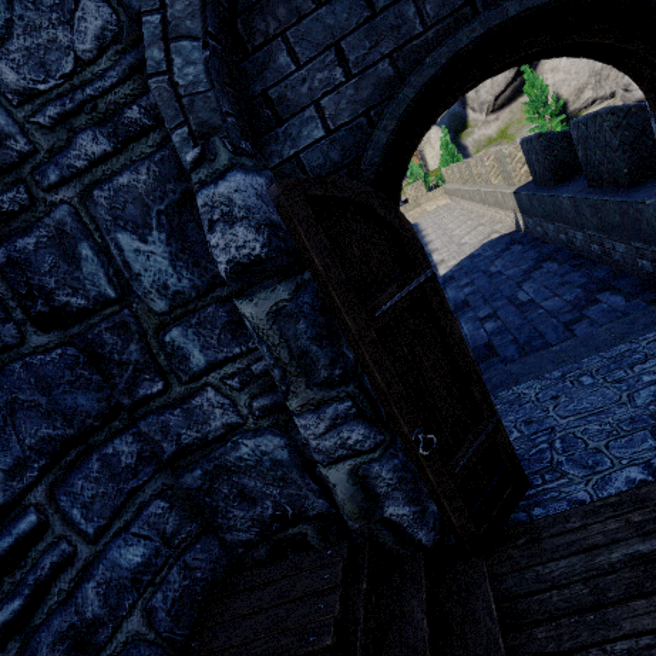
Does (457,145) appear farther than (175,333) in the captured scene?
Yes

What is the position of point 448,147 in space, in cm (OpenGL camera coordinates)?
(990, 1436, -3806)

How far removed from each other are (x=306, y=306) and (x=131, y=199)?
1170mm

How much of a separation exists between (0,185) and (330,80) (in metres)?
1.96

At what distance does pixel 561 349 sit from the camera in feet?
16.1

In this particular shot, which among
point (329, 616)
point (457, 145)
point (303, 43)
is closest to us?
point (329, 616)

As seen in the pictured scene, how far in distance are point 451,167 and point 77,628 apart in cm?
2452

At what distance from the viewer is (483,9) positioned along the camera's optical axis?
2.54 metres

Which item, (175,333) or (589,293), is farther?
(589,293)

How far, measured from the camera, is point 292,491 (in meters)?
3.15

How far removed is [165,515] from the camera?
297cm

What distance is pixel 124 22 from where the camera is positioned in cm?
247

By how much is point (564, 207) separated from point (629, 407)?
4966mm

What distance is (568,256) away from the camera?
25.7ft

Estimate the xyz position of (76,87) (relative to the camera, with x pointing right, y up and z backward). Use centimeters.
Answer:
(-130, 123, -259)

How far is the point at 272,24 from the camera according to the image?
2.72 meters

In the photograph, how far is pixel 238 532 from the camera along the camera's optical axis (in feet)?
10.6

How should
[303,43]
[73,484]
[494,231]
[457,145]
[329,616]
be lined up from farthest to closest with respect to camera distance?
[457,145], [494,231], [303,43], [73,484], [329,616]

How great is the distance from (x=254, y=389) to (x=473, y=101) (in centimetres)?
6969

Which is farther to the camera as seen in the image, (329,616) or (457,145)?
(457,145)

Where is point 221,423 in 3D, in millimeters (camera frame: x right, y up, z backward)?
(-714, -660, -3065)

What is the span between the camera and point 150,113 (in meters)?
2.57

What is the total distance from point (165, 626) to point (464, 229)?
52.0ft
